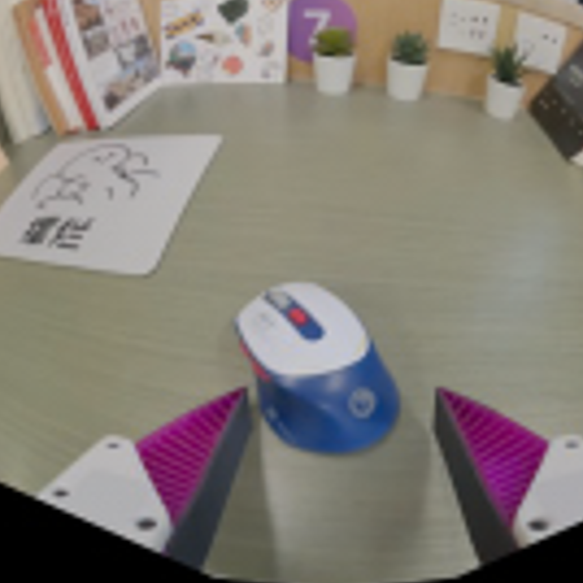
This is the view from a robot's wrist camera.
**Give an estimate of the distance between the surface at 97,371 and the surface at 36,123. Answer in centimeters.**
About 47.2 cm.

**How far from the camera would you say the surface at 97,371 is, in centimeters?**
About 22.3 cm.

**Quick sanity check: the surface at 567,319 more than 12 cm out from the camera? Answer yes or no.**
Yes.

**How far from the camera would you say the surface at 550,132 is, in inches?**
About 16.3 in.

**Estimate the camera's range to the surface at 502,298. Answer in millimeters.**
About 247 mm.

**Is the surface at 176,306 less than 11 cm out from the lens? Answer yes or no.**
No.

